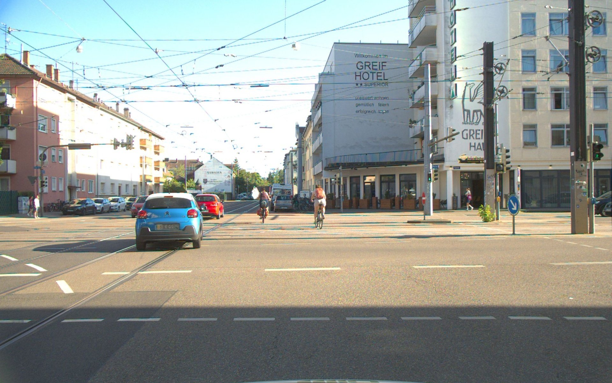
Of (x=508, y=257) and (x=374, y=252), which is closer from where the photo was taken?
(x=508, y=257)

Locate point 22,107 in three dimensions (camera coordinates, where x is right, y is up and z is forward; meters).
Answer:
(-26.41, 7.05, 47.02)

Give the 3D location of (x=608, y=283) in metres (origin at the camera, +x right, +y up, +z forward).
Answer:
(4.88, -1.49, 8.45)

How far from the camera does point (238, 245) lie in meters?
14.5

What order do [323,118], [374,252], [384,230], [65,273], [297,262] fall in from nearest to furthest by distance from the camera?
[65,273]
[297,262]
[374,252]
[384,230]
[323,118]

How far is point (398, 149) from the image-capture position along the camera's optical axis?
5263cm

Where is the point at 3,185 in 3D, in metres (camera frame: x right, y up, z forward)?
(-28.06, 0.20, 46.97)

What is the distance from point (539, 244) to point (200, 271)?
920 cm

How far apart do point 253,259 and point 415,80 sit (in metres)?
44.0

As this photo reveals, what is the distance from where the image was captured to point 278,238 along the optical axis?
54.3 ft

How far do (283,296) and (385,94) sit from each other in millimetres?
47134

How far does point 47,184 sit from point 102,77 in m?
26.0

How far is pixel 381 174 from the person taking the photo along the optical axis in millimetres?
48607

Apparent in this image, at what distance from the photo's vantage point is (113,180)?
2707 inches

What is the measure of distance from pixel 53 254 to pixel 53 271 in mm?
3226

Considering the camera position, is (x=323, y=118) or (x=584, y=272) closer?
(x=584, y=272)

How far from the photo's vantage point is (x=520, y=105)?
134 ft

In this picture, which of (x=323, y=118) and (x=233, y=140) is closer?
(x=233, y=140)

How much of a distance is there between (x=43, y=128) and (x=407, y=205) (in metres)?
34.6

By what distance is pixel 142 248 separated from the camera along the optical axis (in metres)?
13.3

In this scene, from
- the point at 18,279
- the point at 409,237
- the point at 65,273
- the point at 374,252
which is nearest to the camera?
the point at 18,279

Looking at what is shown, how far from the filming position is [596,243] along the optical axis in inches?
548

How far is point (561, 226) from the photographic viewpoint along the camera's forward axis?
67.1ft
